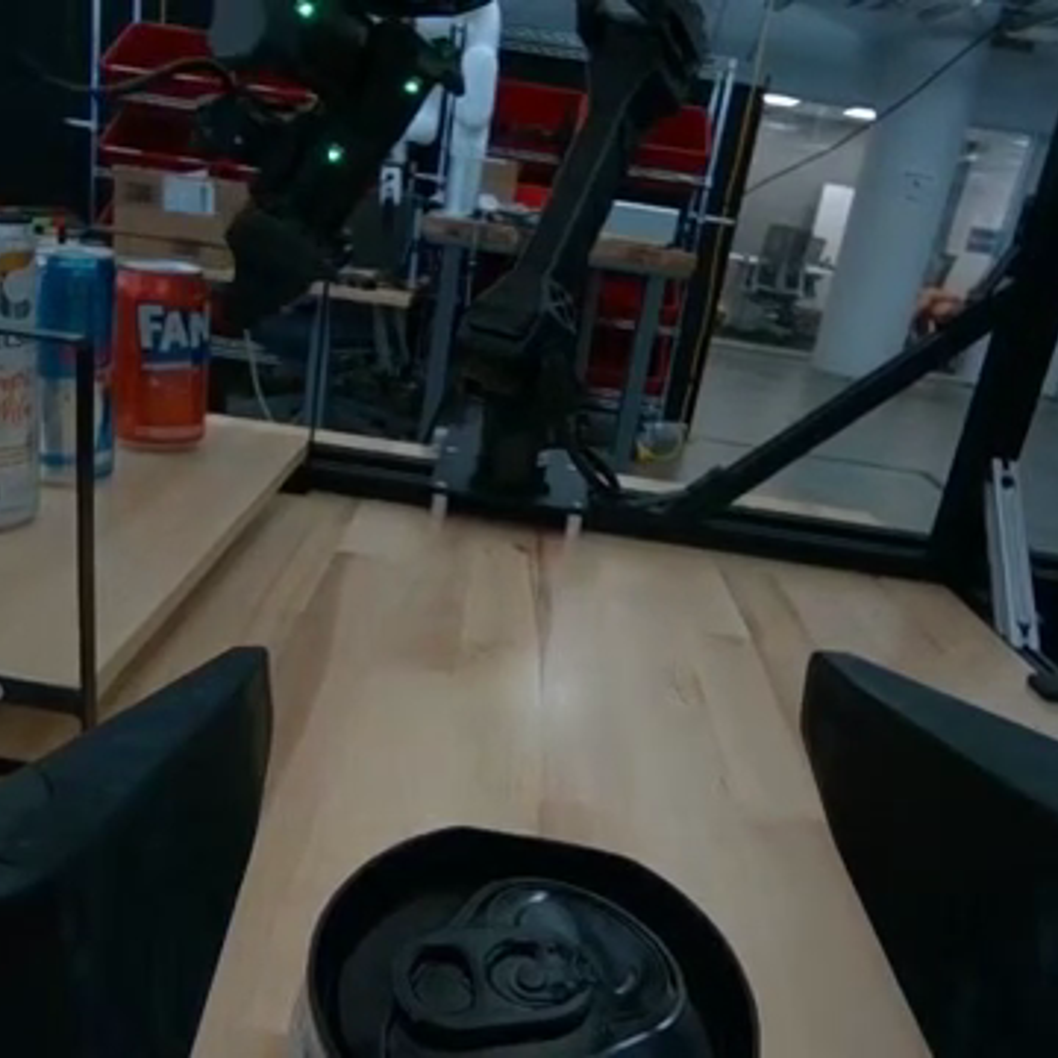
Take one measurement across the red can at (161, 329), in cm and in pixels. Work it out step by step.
Real span ≈ 12.3 cm
Opposite edges: (158, 448), (163, 263)
Span in the image = sqrt((163 - 158)^2 + (448 - 263)^2) = 185 px
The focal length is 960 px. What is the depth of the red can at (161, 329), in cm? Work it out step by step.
Depth = focal length * real span / span in the image = 960 * 12.3 / 185 = 63.8 cm
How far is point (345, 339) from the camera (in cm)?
336.3
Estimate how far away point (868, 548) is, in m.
0.770
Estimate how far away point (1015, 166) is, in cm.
422.7
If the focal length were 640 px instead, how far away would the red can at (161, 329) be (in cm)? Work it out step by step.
Depth = focal length * real span / span in the image = 640 * 12.3 / 185 = 42.6 cm
